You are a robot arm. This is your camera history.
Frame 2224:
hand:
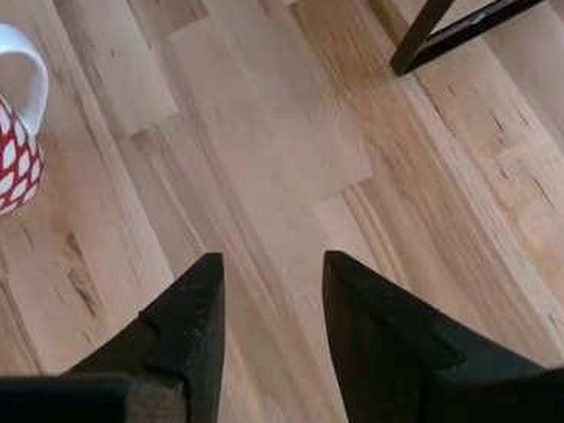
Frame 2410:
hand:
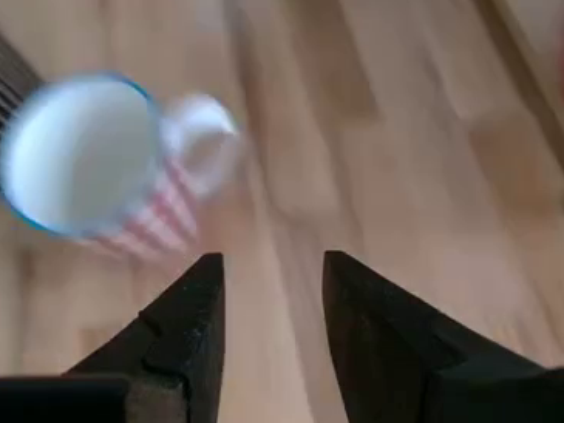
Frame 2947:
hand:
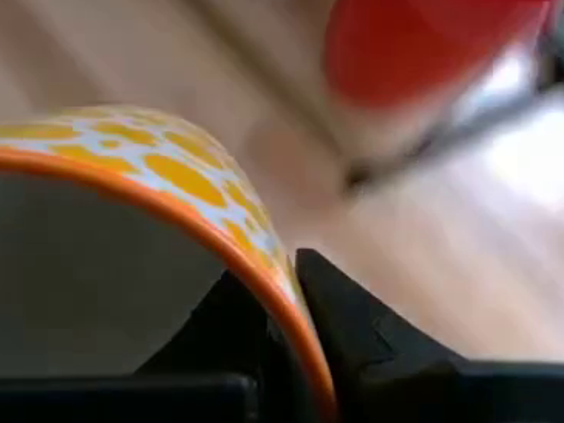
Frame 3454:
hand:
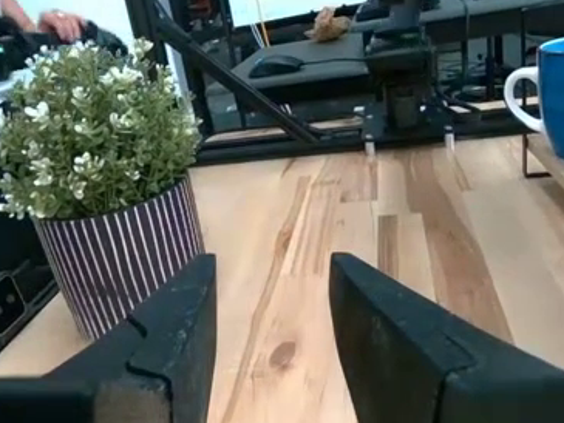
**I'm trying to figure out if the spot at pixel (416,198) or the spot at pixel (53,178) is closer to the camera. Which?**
The spot at pixel (53,178) is closer.

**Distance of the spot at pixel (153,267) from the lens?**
38.6 cm or so.

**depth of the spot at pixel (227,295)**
Around 44.9 cm.

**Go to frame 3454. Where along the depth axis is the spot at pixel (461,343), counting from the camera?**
It's about 7.0 cm away.

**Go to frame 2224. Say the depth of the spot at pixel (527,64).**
Roughly 29.8 cm from the viewpoint.

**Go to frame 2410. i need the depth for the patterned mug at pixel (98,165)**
I'd say 26.6 cm.

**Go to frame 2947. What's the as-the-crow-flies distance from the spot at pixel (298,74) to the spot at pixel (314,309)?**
approx 24.3 cm

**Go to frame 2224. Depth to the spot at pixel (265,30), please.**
Depth: 30.5 cm.

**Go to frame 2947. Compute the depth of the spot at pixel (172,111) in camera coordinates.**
Roughly 30.9 cm from the viewpoint.

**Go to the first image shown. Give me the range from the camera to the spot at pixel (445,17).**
The spot at pixel (445,17) sits about 25.1 cm away.

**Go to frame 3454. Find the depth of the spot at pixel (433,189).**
It's about 59.0 cm away.

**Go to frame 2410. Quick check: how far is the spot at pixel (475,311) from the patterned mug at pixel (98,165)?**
About 22.3 cm apart.

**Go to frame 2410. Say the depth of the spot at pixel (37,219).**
That's 22.3 cm.

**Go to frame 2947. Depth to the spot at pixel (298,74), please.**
30.2 cm.

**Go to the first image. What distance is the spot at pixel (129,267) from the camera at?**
That's 28.3 cm.

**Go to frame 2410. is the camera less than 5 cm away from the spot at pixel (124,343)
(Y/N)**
N

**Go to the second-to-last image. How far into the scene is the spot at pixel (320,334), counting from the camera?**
It's about 7.4 cm away.

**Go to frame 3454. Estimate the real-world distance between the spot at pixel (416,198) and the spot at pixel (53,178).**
roughly 39.1 cm

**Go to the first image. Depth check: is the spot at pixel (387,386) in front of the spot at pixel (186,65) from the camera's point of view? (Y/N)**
Y

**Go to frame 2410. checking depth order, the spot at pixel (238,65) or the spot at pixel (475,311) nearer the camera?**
The spot at pixel (475,311).

